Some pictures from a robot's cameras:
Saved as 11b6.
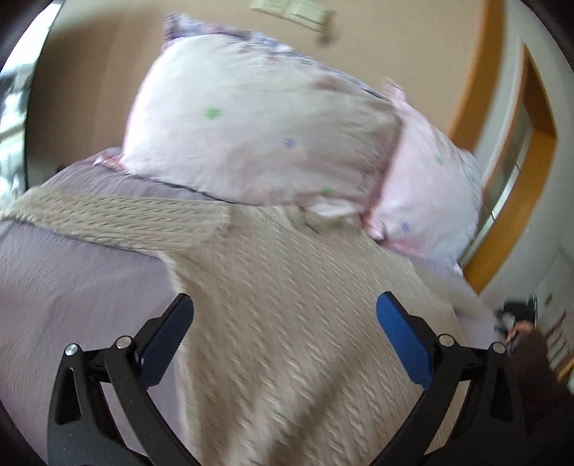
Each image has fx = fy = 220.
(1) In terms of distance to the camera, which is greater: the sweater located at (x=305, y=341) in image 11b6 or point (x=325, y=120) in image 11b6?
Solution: point (x=325, y=120) in image 11b6
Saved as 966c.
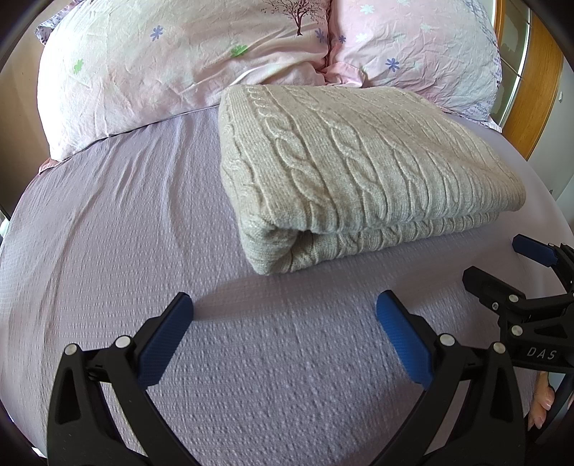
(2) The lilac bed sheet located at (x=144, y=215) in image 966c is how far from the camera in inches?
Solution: about 5.7 inches
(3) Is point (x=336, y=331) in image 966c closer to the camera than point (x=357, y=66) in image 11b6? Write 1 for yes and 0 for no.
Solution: 1
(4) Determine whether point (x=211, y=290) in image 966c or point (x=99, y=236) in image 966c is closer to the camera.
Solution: point (x=211, y=290) in image 966c
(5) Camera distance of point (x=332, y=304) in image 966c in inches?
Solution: about 4.3 inches
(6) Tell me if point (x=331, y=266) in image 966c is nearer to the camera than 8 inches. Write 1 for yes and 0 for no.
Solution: 1
